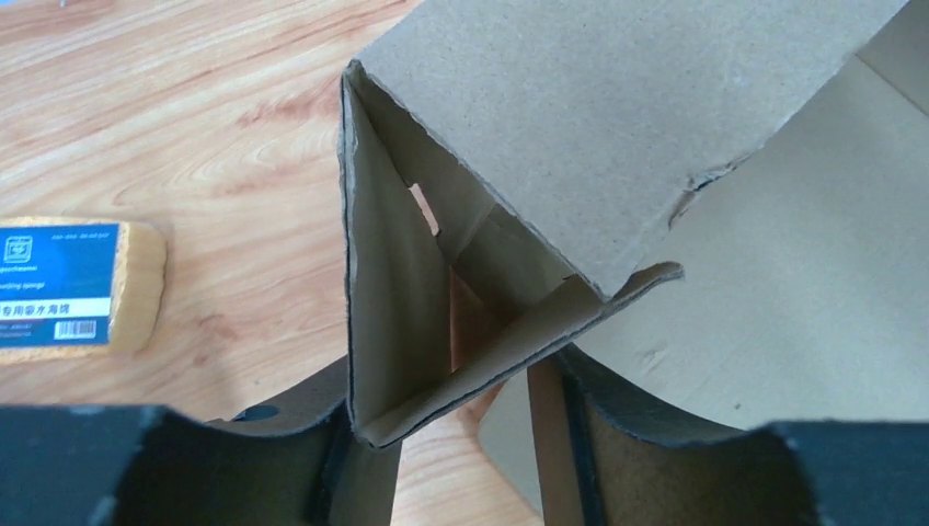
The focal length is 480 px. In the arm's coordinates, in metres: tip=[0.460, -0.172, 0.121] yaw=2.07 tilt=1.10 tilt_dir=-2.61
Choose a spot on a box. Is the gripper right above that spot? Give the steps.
Box: at (559, 123)
Going straight down, the gripper lands at: (478, 341)
Error right in the picture: about 0.017 m
Error up in the picture: about 0.024 m
Picture right, in the arm's axes = (cos(yaw), sin(yaw)) = (cos(2.07), sin(2.07)) = (-0.479, 0.878)
Picture up, in the arm's axes = (-sin(yaw), cos(yaw)) = (-0.878, -0.479)
Move = error right * picture right + error up * picture up = 0.017 * (-0.479, 0.878) + 0.024 * (-0.878, -0.479) = (-0.029, 0.003) m
New position = tip + move = (0.460, -0.172) + (-0.029, 0.003) = (0.431, -0.169) m
Distance to move = sqrt((-0.029)^2 + 0.003^2) = 0.029 m
Lined up (within 0.02 m)? 0.029 >= 0.02, so no
